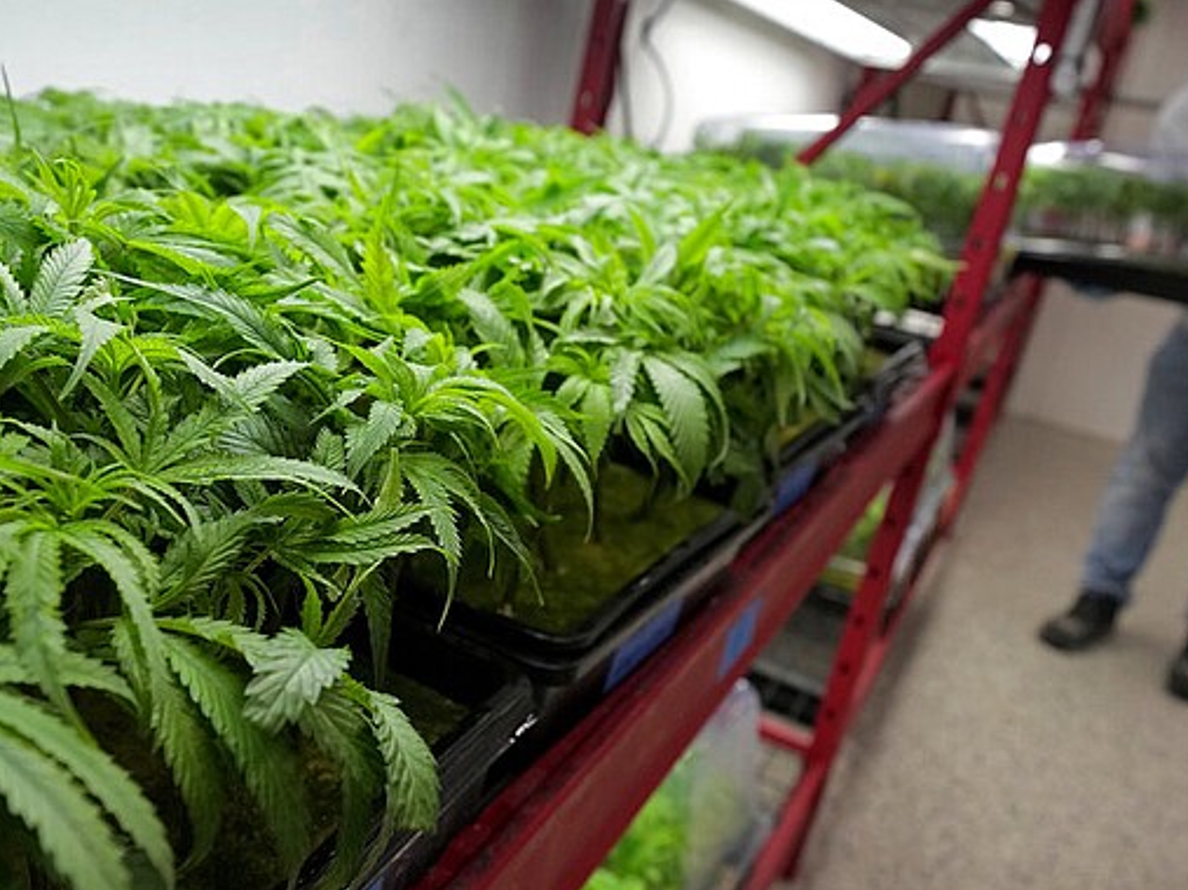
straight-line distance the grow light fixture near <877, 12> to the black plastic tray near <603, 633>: 193.0 cm.
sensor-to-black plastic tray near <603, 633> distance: 87.0 cm.
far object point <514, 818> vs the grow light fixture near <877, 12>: The grow light fixture near <877, 12>.
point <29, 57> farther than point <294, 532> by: 71.3 cm.
